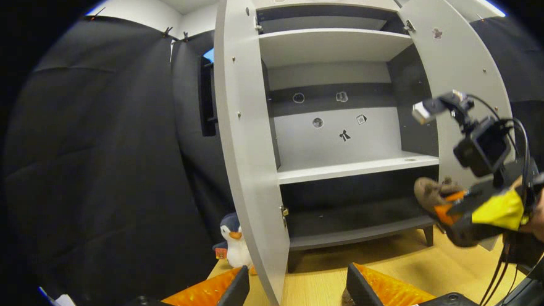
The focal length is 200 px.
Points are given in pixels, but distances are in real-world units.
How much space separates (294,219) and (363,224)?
23.4cm

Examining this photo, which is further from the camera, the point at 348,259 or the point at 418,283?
the point at 348,259

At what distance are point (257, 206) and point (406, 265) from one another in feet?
1.624

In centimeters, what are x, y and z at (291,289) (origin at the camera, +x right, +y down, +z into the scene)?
(3.7, 39.7, 39.7)

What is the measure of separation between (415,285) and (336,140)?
590 mm

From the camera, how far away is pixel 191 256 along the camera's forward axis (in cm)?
72.8

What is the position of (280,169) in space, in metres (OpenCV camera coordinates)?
(0.027, 0.057, 0.620)

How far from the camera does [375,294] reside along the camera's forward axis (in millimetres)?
72

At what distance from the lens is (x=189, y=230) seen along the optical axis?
31.12 inches

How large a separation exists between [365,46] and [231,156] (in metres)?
0.598

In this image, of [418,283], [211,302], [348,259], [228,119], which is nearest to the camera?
[211,302]

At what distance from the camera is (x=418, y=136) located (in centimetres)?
51.6

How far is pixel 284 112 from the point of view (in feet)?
2.283

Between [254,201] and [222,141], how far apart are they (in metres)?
0.095

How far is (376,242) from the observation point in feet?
1.787

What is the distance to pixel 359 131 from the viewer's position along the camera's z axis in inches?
26.30

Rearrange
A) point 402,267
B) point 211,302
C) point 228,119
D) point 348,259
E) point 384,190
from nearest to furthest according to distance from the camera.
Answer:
point 211,302 < point 228,119 < point 402,267 < point 348,259 < point 384,190

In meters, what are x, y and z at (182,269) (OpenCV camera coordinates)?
(-0.418, 0.535, 0.651)

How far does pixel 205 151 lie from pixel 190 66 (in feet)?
1.772

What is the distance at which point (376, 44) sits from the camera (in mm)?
479

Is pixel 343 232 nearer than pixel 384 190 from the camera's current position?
Yes

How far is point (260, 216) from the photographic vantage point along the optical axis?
258mm

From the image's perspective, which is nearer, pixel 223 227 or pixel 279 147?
pixel 223 227
